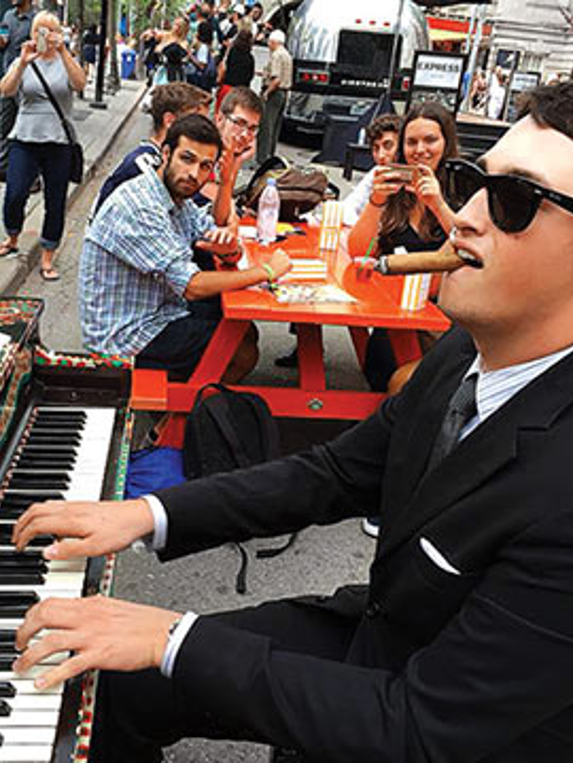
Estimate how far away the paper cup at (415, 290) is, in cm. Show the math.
Edge pixels: (415, 274), (415, 310)
Actual size ~ 17.2 cm
Apparent size = 310 - 274 = 36 px
Focal length ~ 780 px
Depth = focal length * actual size / apparent size = 780 * 17.2 / 36 = 372.7 cm
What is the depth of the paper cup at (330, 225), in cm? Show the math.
Edge pixels: (333, 200), (329, 251)
Actual size ~ 32.7 cm
Apparent size = sqrt((333 - 329)**2 + (251 - 200)**2) = 51 px
Depth = focal length * actual size / apparent size = 780 * 32.7 / 51 = 500.1 cm
